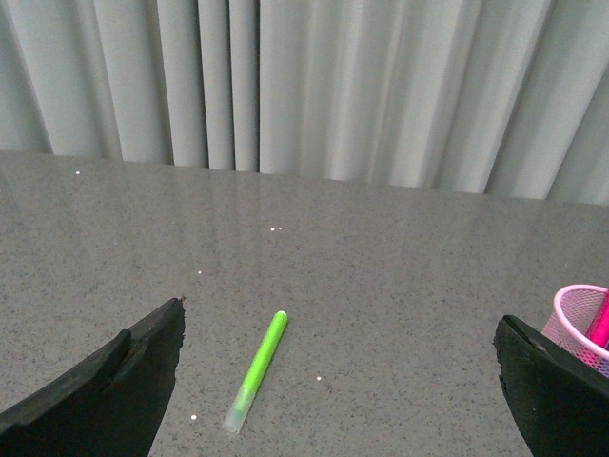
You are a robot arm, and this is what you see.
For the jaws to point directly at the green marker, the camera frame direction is down.
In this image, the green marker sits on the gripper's left.
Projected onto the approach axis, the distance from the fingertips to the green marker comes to 6.0in.
